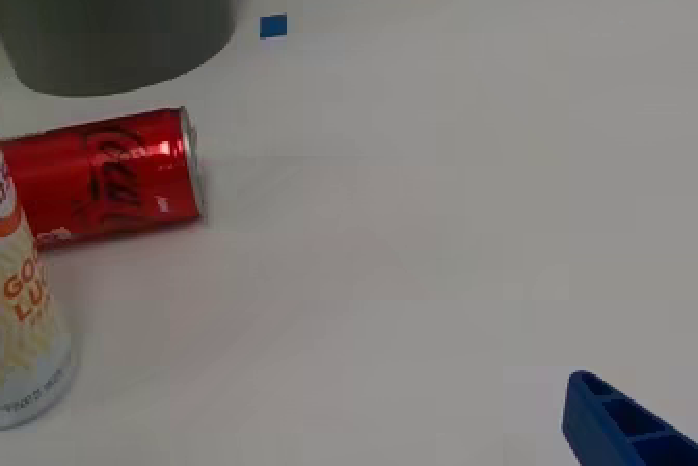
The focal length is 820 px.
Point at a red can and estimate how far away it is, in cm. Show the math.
Location: (154, 169)
Edge pixels: (95, 124), (115, 234)
Apparent span = sqrt((115 - 95)^2 + (234 - 124)^2) = 112 px
Physical span ≈ 5.2 cm
Depth = focal length * physical span / apparent span = 820 * 5.2 / 112 = 38.1 cm
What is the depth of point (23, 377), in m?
0.29
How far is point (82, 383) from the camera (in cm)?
31.3
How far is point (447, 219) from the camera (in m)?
0.37
